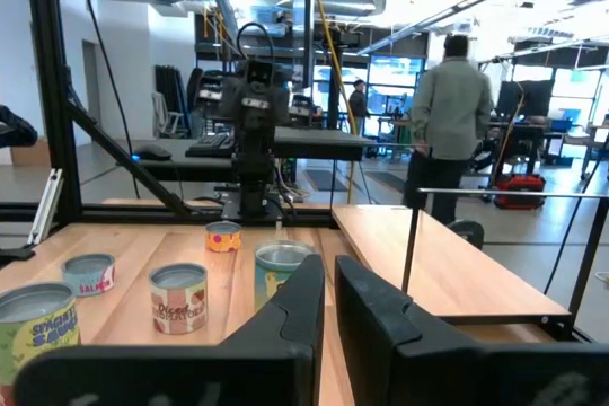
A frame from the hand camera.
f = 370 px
### Turned a quarter turn clockwise, would the colourful can near (179, 299) sit above the wider can near (28, 315) in the picture?
No.

### Seen from the wrist camera, should the robot steer its gripper left or right to approach the colourful can near (179, 299)?
Left.

